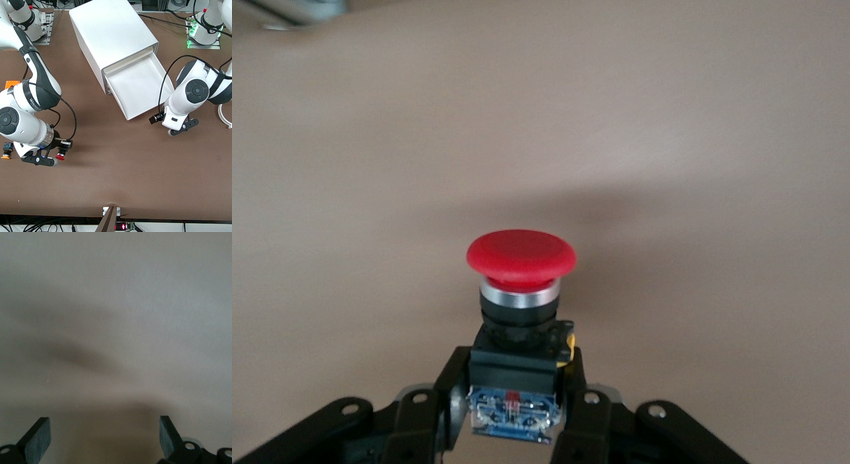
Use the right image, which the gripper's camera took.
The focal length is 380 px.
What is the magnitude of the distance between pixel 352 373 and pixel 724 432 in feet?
1.201

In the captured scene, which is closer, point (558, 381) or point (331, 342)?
point (558, 381)

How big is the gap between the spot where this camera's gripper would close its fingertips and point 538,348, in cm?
2.9

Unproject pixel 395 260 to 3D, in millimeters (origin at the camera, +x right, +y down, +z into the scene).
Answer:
(-142, 26, 357)

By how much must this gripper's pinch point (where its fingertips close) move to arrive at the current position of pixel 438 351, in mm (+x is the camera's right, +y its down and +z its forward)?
(-91, 56, 202)

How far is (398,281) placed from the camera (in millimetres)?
360

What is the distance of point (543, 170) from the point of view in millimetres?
323

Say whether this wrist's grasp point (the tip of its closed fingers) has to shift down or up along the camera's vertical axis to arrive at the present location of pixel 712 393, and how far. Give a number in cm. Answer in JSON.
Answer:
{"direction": "down", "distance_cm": 8.3}

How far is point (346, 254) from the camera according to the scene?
14.33 inches

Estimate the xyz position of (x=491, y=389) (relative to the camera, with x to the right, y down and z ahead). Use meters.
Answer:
(-0.020, 0.060, 0.143)

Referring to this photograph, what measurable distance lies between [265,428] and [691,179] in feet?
1.680

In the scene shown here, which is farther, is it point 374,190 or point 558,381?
point 374,190

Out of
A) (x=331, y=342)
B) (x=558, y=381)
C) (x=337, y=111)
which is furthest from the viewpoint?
(x=331, y=342)

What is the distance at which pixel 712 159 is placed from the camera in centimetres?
30.0

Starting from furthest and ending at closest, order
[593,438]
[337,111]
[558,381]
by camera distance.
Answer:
1. [337,111]
2. [558,381]
3. [593,438]

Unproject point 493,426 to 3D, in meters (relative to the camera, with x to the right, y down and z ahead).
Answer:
(-0.020, 0.077, 0.149)

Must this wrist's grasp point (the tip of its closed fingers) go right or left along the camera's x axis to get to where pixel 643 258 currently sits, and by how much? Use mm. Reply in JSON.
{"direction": "right", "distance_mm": 96}

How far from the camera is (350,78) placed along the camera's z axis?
0.336m

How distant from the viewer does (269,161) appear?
36.1cm

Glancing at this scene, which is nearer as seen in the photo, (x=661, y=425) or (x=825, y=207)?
(x=661, y=425)

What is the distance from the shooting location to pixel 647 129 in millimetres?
304

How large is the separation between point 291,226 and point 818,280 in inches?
18.99

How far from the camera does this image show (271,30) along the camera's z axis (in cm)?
34.0

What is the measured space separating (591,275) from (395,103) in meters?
0.233

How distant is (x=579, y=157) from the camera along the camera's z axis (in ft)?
1.038

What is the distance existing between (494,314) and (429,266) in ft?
0.765

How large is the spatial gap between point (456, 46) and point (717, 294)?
0.307 m
